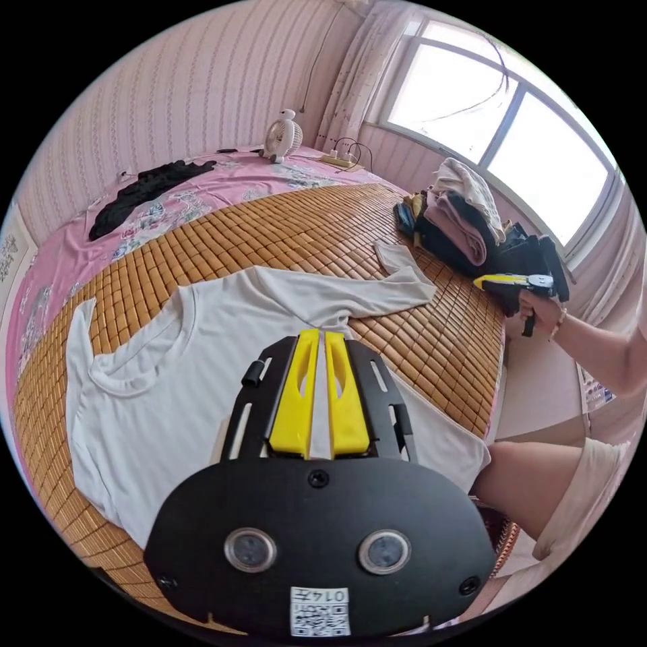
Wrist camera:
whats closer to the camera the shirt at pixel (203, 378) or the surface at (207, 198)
the shirt at pixel (203, 378)
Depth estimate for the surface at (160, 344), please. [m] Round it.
about 0.28 m
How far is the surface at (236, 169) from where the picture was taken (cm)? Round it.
about 79 cm
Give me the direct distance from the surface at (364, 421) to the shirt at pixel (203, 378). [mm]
about 308 mm
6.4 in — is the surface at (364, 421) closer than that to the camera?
yep
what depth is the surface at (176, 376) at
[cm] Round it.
about 26 cm
